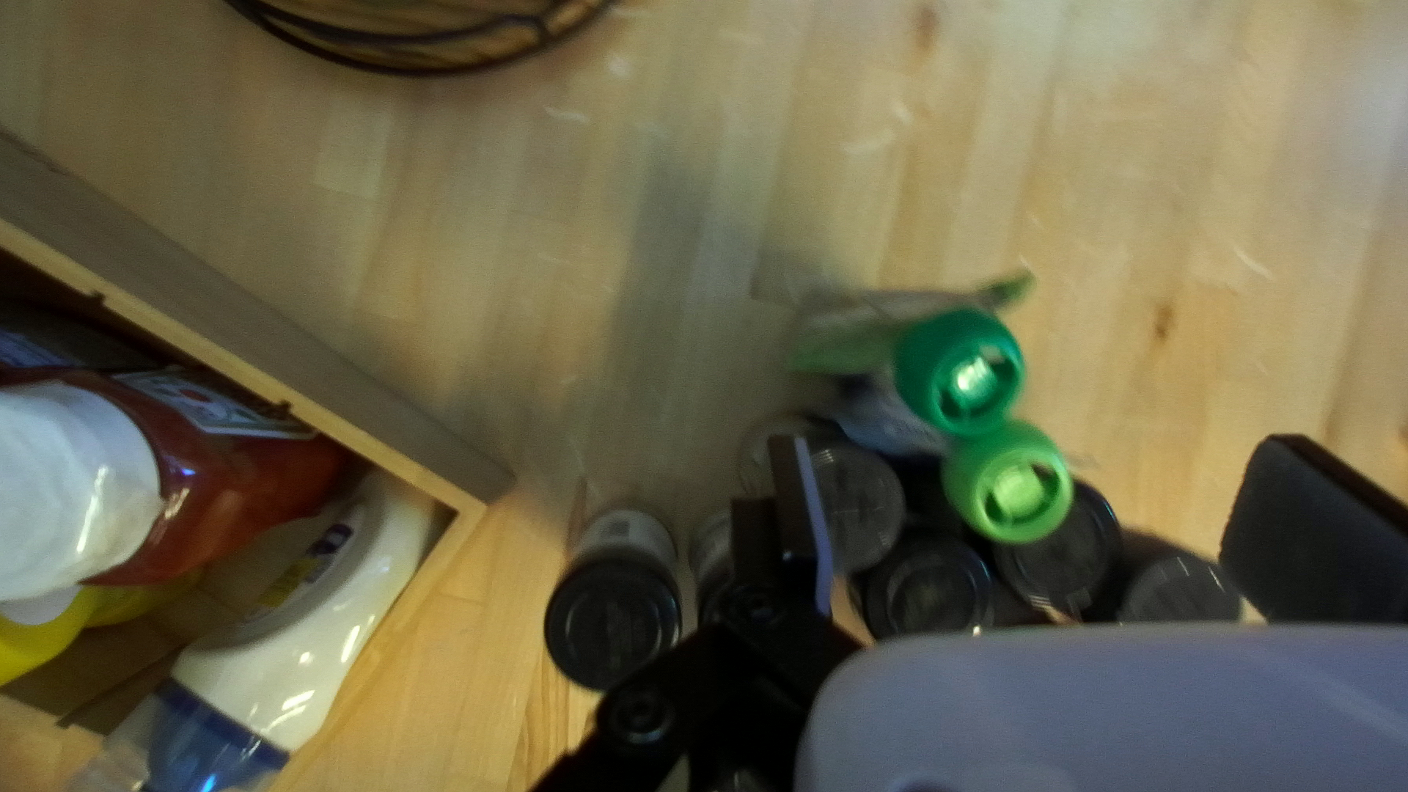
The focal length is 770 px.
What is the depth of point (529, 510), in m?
0.349
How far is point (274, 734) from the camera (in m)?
0.255
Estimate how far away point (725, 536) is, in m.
0.284
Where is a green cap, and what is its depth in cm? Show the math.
Pixel: (1009, 488)
Edge pixels: (955, 508), (1064, 464)
Apparent span = sqrt((1064 - 955)^2 + (508 - 464)^2) = 118 px
Real span ≈ 3.1 cm
Depth = focal length * real span / apparent span = 770 * 3.1 / 118 = 20.2 cm
